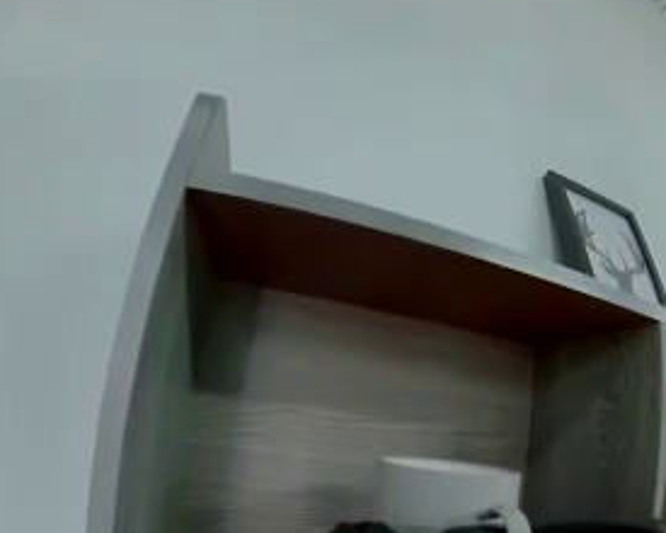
Figure out whether the spot at pixel [393, 221] or the cup @ [451, 495] is nearer the camera.
The cup @ [451, 495]
What is the depth value of the spot at pixel [352, 437]?
26.1 centimetres
Ranking the spot at pixel [323, 117] and the spot at pixel [214, 425] by distance from the camera, which comes out farther?
The spot at pixel [323, 117]
I want to know how far the spot at pixel [393, 221] is from the cup @ [451, 495].
13.0 centimetres
how far the spot at pixel [352, 437] from the spot at pixel [589, 376]
20.1 centimetres
